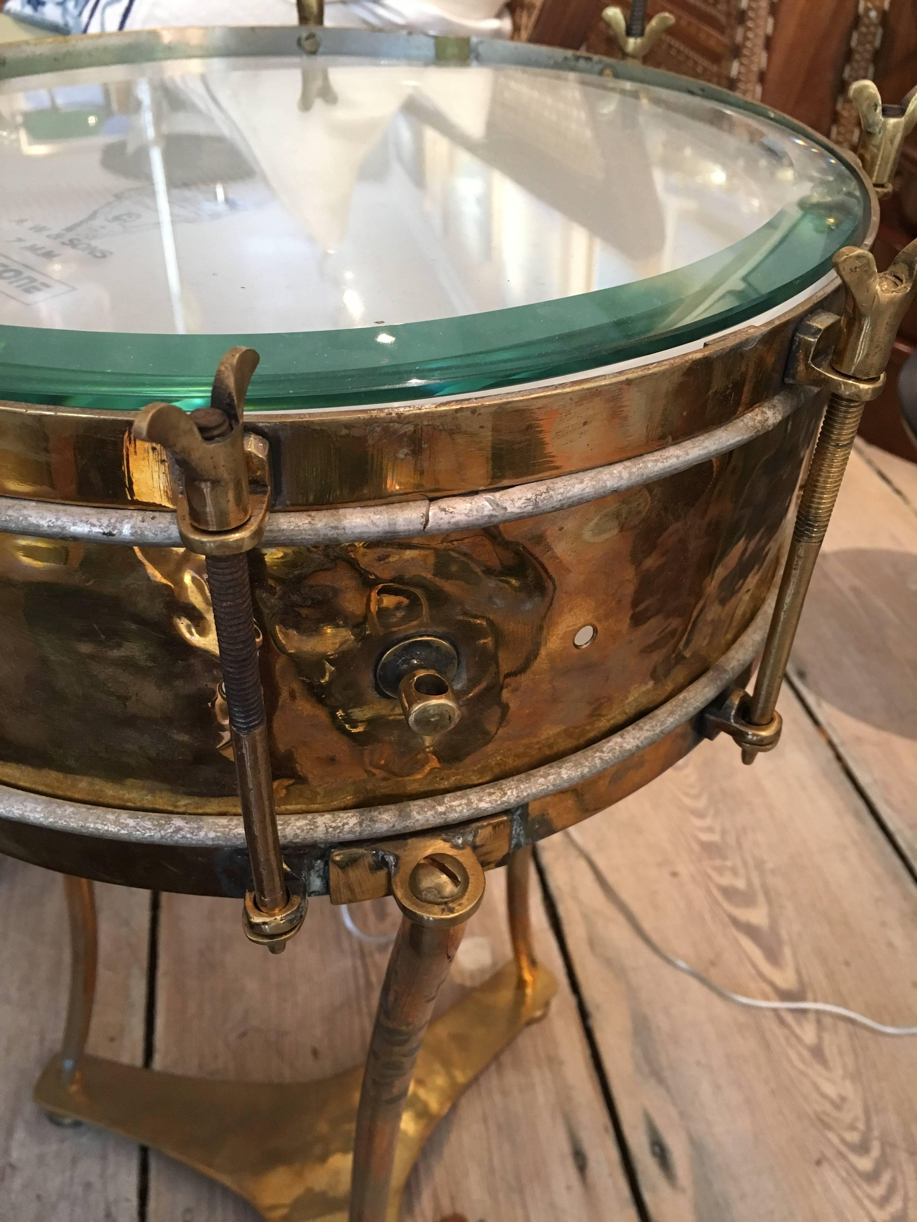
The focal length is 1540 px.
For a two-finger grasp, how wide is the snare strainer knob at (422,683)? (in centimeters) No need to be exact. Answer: 2 centimeters.
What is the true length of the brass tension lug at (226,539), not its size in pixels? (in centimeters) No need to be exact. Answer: 14 centimeters.
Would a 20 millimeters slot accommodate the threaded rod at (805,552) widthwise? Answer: Yes.
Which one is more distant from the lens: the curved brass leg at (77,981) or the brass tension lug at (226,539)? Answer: The curved brass leg.
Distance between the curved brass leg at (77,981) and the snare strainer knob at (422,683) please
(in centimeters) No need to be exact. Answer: 35 centimeters.
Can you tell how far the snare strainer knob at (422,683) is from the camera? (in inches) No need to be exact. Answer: 17 inches.
